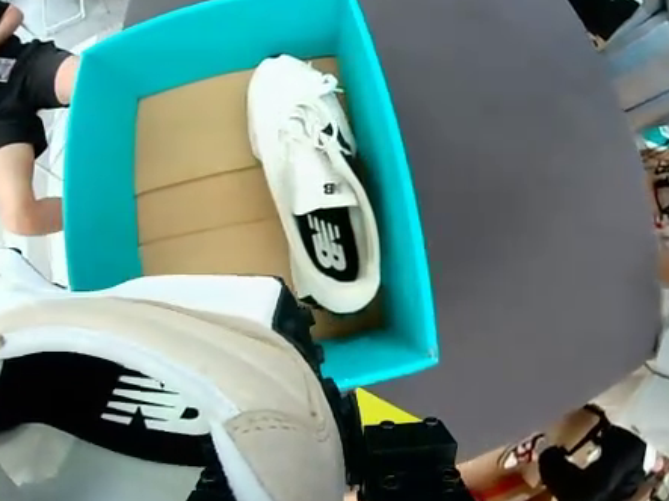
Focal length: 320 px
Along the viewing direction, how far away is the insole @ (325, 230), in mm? Approximately 317 millimetres.
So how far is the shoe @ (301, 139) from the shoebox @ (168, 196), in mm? Roughly 187 millimetres in a straight line.
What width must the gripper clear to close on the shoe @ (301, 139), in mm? Approximately 73 millimetres.
